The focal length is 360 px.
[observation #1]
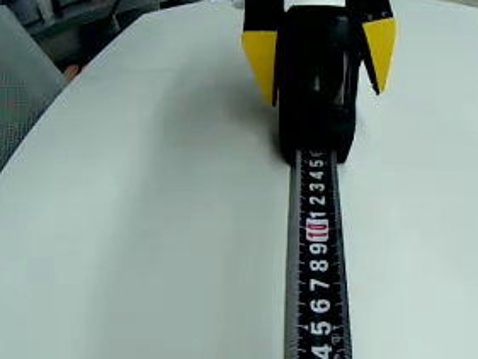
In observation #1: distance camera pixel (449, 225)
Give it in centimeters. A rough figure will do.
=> 17 centimetres
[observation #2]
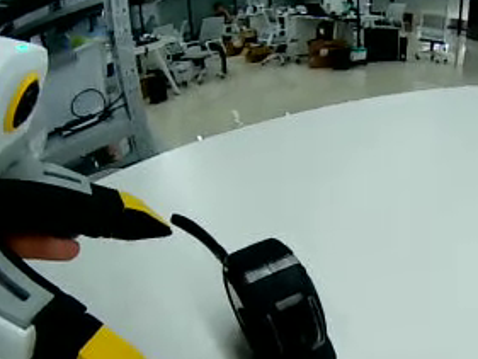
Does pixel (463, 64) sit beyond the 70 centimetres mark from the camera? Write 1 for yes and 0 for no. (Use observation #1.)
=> 0
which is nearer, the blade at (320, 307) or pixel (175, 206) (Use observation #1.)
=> The blade at (320, 307)
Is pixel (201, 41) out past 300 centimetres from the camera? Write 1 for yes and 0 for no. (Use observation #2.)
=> 1
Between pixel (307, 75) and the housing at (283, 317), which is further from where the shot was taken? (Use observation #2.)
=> Pixel (307, 75)
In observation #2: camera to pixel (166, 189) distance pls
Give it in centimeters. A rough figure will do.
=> 50 centimetres
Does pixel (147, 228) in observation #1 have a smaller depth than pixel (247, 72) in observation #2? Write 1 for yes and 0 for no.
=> 1
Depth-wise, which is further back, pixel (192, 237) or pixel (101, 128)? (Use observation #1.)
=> Pixel (101, 128)
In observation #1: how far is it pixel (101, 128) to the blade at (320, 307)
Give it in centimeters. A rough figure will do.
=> 25 centimetres
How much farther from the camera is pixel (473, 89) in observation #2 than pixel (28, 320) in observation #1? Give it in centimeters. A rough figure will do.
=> 65 centimetres
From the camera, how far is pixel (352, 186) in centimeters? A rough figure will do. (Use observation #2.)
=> 43 centimetres
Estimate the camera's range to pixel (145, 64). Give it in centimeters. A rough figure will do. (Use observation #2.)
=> 414 centimetres
